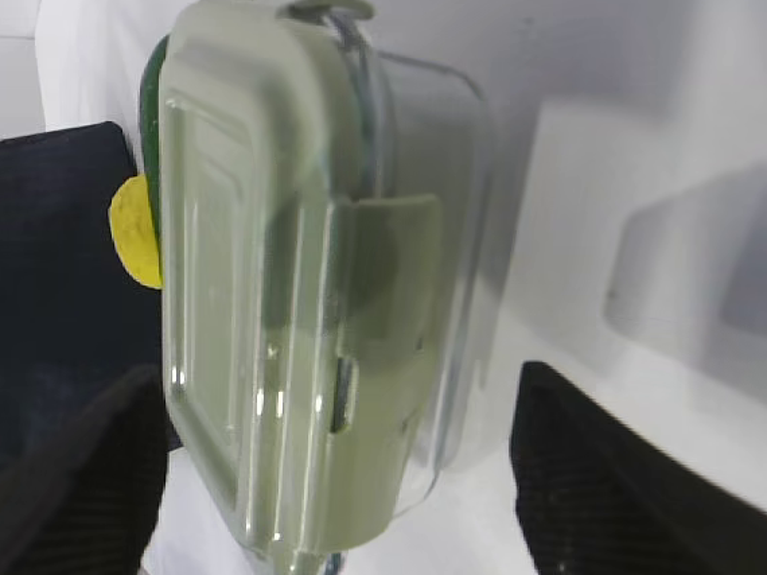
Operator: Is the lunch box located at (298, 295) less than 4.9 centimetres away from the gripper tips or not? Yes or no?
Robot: Yes.
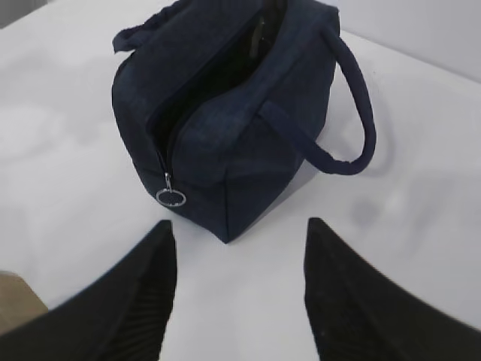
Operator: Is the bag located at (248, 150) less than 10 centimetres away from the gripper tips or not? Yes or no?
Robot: No.
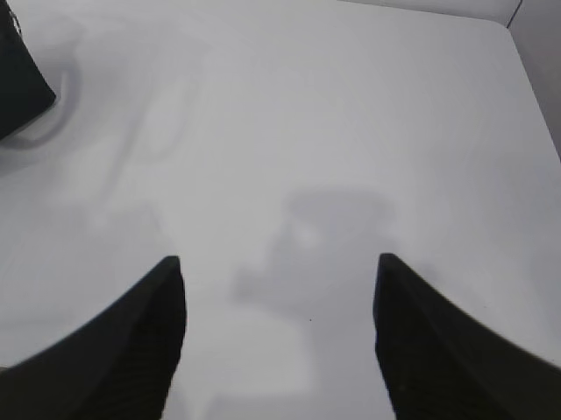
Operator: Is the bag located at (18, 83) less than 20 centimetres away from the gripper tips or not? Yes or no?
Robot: No.
